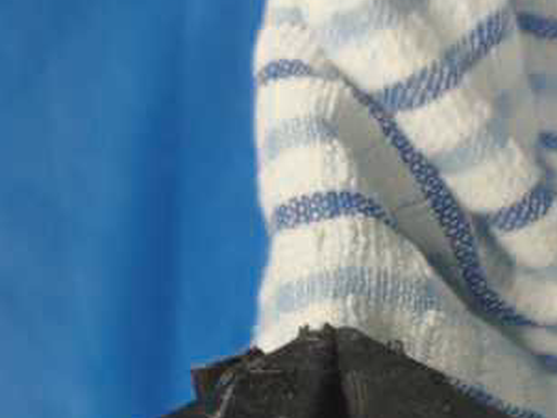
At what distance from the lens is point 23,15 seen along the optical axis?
16.30 inches

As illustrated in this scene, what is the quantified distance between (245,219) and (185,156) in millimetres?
29

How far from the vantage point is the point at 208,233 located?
38.1cm

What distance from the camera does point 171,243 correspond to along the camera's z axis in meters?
0.381

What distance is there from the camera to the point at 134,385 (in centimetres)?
36.5

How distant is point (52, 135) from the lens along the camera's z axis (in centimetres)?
39.7

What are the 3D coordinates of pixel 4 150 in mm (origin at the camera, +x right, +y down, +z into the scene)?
(-88, -19, 396)

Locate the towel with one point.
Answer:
(487, 130)

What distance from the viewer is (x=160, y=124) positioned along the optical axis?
396 millimetres

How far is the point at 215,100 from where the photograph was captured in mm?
398

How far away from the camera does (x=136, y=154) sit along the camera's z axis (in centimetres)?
39.3

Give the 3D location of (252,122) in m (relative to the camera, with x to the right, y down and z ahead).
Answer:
(-0.008, -0.028, 0.394)
